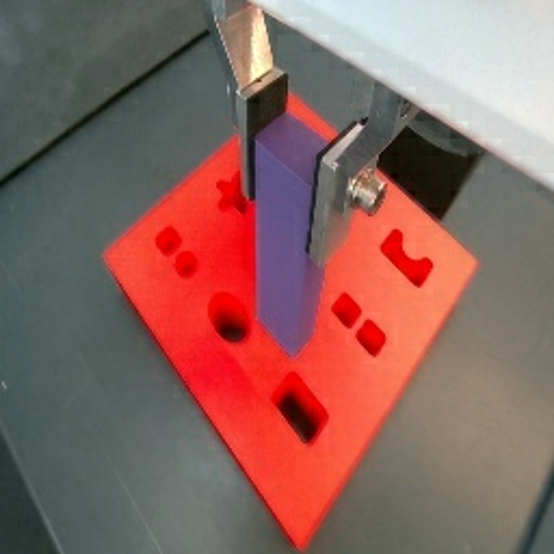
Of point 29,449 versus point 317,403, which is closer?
point 317,403

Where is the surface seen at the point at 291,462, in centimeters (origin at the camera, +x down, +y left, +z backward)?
(9.2, -1.4, -22.7)

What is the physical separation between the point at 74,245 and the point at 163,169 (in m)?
0.111

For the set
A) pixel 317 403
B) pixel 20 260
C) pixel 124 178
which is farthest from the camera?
pixel 124 178

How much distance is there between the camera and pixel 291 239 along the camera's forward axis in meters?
0.146

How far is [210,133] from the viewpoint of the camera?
406 millimetres

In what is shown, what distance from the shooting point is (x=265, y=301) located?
190mm

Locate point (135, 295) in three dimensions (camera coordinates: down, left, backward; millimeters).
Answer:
(10, 108, -270)

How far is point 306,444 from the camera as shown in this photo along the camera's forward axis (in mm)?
231

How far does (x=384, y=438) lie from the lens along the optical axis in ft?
0.918

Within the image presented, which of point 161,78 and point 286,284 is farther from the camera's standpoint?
point 161,78

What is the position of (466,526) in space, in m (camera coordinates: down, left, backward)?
(0.142, -0.150, -0.256)

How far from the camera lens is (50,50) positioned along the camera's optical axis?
37.7 centimetres

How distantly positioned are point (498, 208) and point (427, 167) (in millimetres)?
99

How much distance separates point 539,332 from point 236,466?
29.5 cm

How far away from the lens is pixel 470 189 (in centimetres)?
38.0

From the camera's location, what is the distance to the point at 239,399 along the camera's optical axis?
9.49 inches

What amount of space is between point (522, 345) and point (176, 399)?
1.043 ft

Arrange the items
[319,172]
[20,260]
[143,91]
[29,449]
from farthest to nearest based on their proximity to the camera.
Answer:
1. [143,91]
2. [20,260]
3. [29,449]
4. [319,172]

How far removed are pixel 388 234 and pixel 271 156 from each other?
0.195 m

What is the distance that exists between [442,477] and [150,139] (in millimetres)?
394

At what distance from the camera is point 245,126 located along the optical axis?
0.131m
